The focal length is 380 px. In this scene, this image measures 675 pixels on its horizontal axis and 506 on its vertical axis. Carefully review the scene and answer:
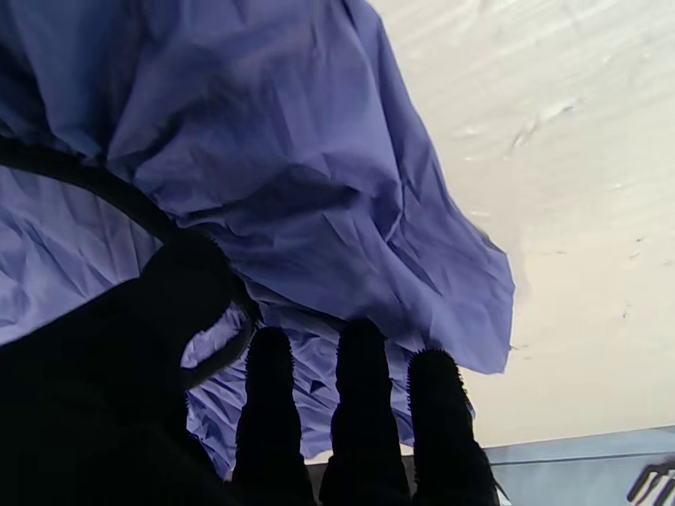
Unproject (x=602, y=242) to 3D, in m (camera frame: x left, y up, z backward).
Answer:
(-0.102, 0.004, -0.161)

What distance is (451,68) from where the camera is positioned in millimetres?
103

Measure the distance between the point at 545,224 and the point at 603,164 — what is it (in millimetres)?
27

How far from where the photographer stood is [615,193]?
0.461 ft

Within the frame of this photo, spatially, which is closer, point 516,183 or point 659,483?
point 516,183

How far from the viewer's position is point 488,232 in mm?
145

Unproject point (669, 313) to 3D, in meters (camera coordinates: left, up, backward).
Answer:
(-0.161, -0.030, -0.205)

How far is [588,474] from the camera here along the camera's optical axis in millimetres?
394

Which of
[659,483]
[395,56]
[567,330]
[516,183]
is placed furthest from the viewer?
[659,483]

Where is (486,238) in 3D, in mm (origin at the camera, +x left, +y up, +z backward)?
(-52, 5, -143)

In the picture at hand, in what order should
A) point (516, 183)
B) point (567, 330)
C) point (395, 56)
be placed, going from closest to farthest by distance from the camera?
point (395, 56) → point (516, 183) → point (567, 330)

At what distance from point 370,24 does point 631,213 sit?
12.1 centimetres

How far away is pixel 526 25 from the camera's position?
97 mm

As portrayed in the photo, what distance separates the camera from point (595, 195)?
0.141 meters

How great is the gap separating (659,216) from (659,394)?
0.723ft

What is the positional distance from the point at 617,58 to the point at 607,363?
0.687ft

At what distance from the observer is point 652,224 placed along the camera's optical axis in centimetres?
15.3

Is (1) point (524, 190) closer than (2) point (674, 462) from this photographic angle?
Yes

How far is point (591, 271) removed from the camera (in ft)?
0.574

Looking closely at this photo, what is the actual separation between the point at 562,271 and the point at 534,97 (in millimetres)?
90

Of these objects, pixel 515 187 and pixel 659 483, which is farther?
pixel 659 483

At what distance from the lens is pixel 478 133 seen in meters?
0.118

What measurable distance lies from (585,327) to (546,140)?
0.436 ft
